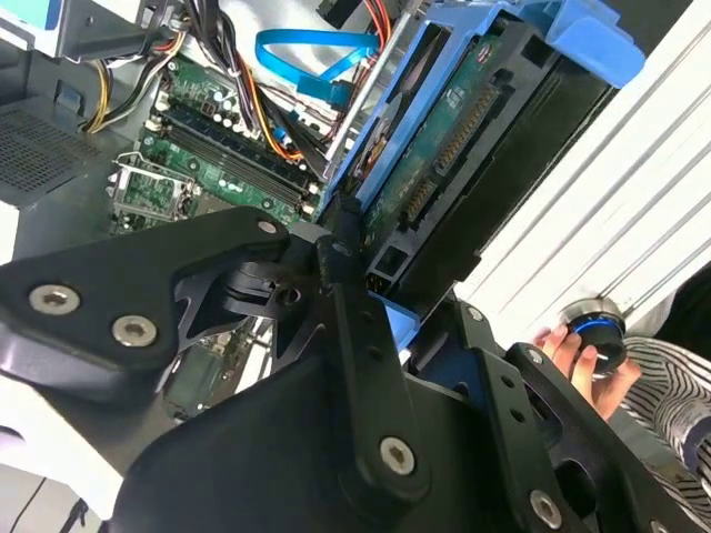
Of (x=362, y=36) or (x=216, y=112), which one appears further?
(x=216, y=112)

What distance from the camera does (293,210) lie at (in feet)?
1.356

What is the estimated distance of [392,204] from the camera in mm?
124

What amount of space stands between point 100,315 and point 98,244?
0.018 metres

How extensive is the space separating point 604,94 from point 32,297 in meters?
0.111

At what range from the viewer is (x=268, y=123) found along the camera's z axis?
334mm

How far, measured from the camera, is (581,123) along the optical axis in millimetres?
95

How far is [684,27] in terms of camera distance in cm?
34.1

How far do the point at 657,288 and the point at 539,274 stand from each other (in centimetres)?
12.5

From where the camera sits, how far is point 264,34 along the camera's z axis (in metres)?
0.231

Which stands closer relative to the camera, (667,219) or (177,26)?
(177,26)

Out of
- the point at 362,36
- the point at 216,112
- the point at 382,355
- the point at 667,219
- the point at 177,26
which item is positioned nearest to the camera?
the point at 382,355

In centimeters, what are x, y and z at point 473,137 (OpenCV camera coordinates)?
(2.8, -3.0, 10.3)

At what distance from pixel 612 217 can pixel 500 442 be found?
0.421 metres

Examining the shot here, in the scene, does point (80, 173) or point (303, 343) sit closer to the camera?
point (303, 343)

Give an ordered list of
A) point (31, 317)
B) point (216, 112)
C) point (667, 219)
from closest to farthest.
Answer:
point (31, 317)
point (216, 112)
point (667, 219)

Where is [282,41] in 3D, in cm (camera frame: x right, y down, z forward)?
(-3.9, -12.4, 24.3)

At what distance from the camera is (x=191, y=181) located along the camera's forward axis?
40.8 centimetres

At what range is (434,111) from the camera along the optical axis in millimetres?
121

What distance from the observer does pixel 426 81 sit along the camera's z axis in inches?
5.15

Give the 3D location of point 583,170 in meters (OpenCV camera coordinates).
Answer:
(0.211, -0.086, 0.402)

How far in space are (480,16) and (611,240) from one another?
1.306 feet

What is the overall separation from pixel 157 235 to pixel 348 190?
97mm
